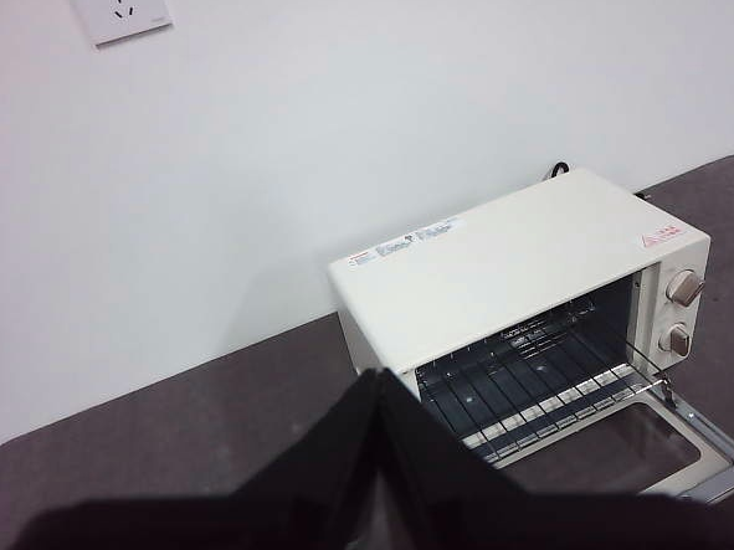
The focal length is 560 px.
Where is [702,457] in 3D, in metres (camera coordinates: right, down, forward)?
(0.334, 0.182, 0.559)

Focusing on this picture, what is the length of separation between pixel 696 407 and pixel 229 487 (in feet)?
1.844

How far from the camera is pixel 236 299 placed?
868 millimetres

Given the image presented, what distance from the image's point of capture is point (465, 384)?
701 millimetres

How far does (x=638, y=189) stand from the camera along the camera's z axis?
1.042 metres

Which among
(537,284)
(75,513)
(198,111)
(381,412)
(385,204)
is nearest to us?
(75,513)

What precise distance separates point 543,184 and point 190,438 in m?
0.580

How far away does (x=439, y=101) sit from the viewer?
81.6 cm

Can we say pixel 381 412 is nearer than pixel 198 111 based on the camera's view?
Yes

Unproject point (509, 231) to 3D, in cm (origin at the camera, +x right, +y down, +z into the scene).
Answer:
(16.6, -5.0, 65.1)

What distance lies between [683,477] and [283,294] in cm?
58.5

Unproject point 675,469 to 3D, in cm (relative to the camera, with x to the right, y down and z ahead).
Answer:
(32.6, 20.7, 59.5)

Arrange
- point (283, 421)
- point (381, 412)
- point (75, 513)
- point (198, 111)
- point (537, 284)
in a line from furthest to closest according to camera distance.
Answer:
1. point (283, 421)
2. point (198, 111)
3. point (537, 284)
4. point (381, 412)
5. point (75, 513)

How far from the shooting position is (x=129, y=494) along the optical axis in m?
0.719

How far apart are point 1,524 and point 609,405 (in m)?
0.762

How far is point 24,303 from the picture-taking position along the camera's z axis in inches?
30.05

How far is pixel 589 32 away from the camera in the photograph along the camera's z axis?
0.843 m

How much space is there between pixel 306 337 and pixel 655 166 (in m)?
0.703

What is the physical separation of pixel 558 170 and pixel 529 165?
0.193 feet

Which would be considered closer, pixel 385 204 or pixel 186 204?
pixel 186 204

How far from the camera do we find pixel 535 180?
0.950 metres

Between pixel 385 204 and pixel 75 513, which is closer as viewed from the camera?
pixel 75 513

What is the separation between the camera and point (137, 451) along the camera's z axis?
2.548 ft
